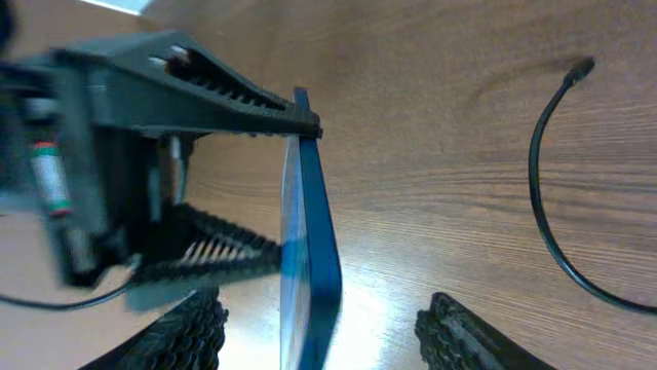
Pick the nearer of the charger @ <536, 195> and the surface at <231, 287>. the charger @ <536, 195>
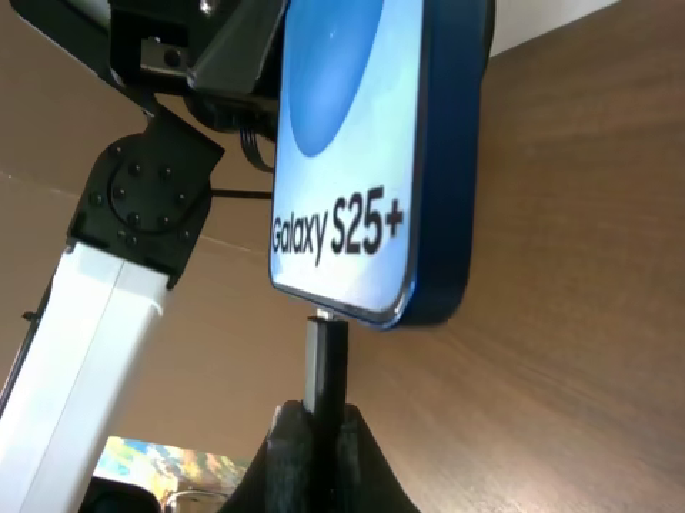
Pick the nearer of the charger plug @ <326, 362> and the surface at <675, 295>. the charger plug @ <326, 362>
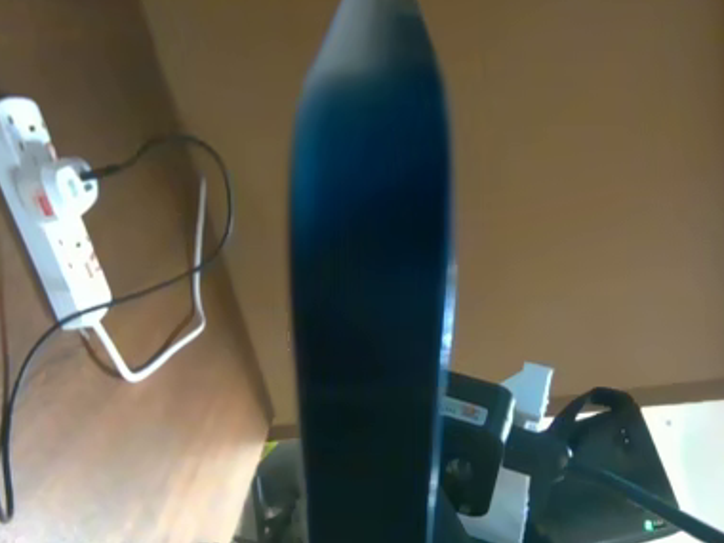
Pick the nearer of the surface at <149, 96> and the phone @ <368, 273>. the phone @ <368, 273>
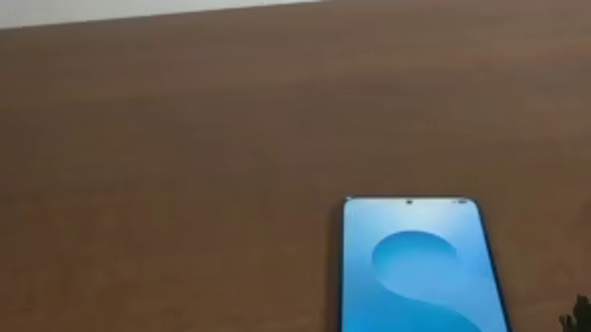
Pick the nearer of the surface at <455, 117> and the surface at <423, 310>. the surface at <423, 310>
